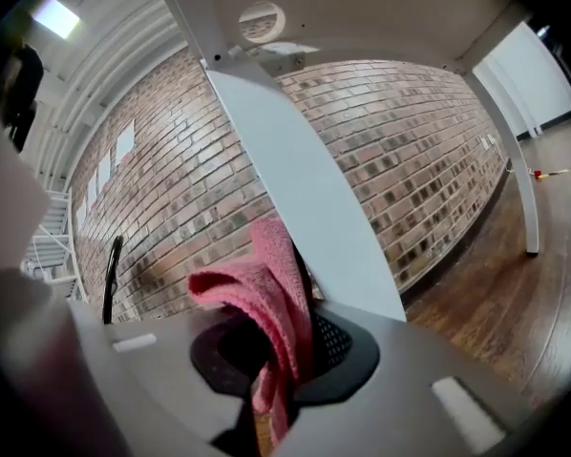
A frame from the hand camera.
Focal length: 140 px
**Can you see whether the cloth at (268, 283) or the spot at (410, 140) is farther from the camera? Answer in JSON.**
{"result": "spot at (410, 140)"}

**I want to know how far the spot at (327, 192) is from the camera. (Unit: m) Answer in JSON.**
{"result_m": 0.101}

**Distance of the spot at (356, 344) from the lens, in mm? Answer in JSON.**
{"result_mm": 46}

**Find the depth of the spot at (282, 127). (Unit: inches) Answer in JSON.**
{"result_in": 4.1}

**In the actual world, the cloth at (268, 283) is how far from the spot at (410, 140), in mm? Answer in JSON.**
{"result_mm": 779}

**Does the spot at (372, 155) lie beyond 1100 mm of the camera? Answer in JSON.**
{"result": false}

